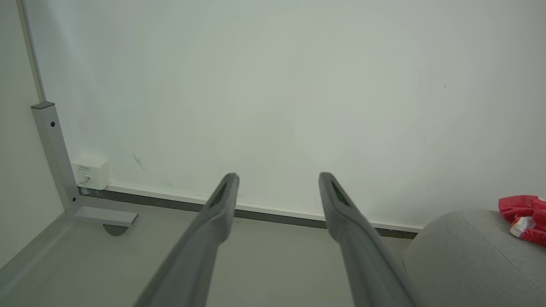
<question>Estimate the distance from the camera to point (412, 101). In cm, please. Answer in a sentence.</question>
<answer>Seen from the camera, point (412, 101) lies at a depth of 60.6 cm.</answer>
<question>Along the viewing direction, how far away is point (482, 178) in cm? Tell me briefly.</question>
<answer>The distance between the lens and point (482, 178) is 74.4 cm.</answer>
<question>What is the depth value of point (253, 114) in cm? Tell me briefly.</question>
<answer>Point (253, 114) has a depth from the camera of 61.1 cm.</answer>
<question>How much distance separates the camera from point (382, 61) in cm? Answer in a sentence.</question>
<answer>Seen from the camera, point (382, 61) lies at a depth of 55.4 cm.</answer>
<question>distance between point (236, 282) and point (482, 178) in cm? Tell me briefly.</question>
<answer>distance from point (236, 282) to point (482, 178) is roughly 94.6 cm</answer>
<question>How far away does point (236, 282) sit from the point where this was shot in cm? Answer in a sentence.</question>
<answer>In this image, the depth of point (236, 282) is roughly 58.1 cm.</answer>
<question>How far away does point (158, 70) sit from the point where this was shot in cm? Tell me briefly.</question>
<answer>Looking through the camera, point (158, 70) is about 54.7 cm away.</answer>
<question>please estimate depth for point (145, 107)
In cm, please. Tell me briefly.</question>
<answer>Point (145, 107) is at a depth of 59.0 cm.</answer>
